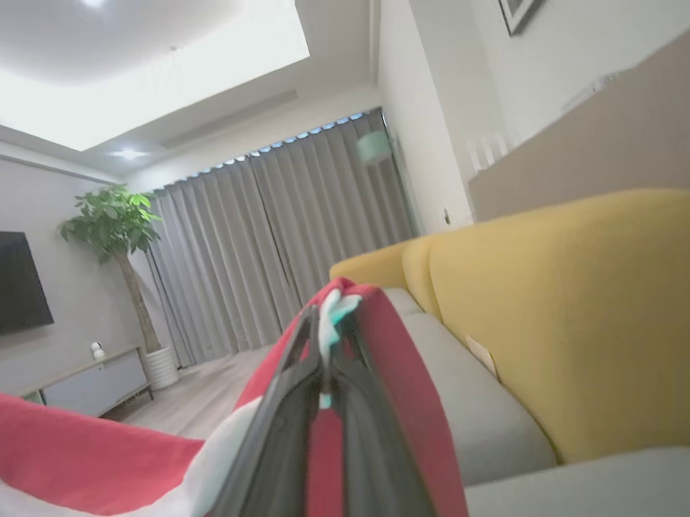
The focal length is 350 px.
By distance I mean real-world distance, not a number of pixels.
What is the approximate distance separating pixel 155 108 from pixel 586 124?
3.28 metres

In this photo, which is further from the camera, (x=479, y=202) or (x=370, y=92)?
(x=370, y=92)

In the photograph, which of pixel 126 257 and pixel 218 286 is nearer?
pixel 126 257

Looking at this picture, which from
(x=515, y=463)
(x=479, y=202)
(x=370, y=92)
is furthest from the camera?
(x=370, y=92)

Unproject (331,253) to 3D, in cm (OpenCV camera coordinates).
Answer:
(-14.7, -4.7, 386.3)

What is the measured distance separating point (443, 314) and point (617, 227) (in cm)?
103.7

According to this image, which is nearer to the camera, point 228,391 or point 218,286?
point 228,391

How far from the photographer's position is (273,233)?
3891 mm

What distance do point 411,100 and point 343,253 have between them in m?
1.78

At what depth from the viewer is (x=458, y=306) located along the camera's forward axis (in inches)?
46.90

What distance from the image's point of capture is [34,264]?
247.3 cm

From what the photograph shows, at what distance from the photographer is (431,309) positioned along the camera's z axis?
1.73m

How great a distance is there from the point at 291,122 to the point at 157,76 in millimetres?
1426

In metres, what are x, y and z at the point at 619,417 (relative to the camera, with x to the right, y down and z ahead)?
(0.406, 0.235, 0.519)

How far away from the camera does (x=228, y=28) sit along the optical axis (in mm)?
2488

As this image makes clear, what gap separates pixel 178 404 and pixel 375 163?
2.72 metres

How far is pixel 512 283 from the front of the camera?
670mm

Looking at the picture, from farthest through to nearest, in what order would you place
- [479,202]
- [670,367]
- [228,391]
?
[228,391] > [479,202] > [670,367]

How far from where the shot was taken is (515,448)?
0.60 meters

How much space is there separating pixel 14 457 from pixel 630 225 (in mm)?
703

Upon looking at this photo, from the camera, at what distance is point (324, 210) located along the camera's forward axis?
3863mm

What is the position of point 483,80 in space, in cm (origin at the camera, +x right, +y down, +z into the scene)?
(67.2, -86.8, 182.7)

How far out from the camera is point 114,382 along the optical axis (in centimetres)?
249.5
